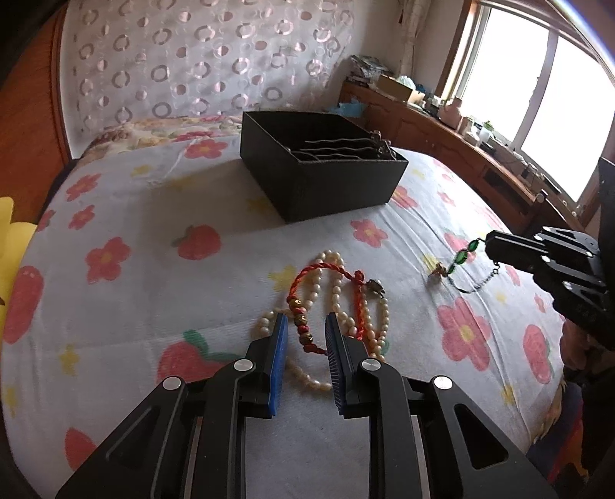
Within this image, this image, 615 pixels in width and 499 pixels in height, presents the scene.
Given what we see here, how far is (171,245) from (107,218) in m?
0.087

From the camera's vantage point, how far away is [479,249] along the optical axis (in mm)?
237

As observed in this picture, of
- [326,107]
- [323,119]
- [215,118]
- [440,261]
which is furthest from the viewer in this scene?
[326,107]

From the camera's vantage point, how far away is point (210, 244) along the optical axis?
0.161 metres

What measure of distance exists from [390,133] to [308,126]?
1.606 m

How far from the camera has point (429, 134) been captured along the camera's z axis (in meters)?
1.216

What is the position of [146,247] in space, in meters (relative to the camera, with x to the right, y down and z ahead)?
(-0.120, -0.011, 0.147)

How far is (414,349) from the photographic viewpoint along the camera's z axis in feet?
0.456

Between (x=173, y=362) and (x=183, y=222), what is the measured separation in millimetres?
111

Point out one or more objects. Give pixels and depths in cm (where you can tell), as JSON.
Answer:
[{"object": "black box", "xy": [327, 192], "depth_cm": 18.3}, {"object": "pearl strand", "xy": [338, 292]}, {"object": "green-stone chain bracelet", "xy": [463, 257]}, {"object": "cluttered wooden cabinet", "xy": [442, 127], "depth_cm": 112.6}, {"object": "bed", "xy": [154, 238], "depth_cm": 15.4}, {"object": "red braided cord bracelet", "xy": [331, 271]}]

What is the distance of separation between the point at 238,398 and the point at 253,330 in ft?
0.219

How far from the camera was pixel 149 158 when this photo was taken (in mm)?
224

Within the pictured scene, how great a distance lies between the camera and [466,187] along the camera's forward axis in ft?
1.230

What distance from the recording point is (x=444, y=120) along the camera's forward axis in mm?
1260

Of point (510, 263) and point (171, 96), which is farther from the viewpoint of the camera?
point (171, 96)

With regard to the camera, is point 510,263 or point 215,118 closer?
point 510,263

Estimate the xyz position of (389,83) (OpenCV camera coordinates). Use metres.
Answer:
(0.634, -1.358, 1.350)

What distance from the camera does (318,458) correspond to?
3.47 inches
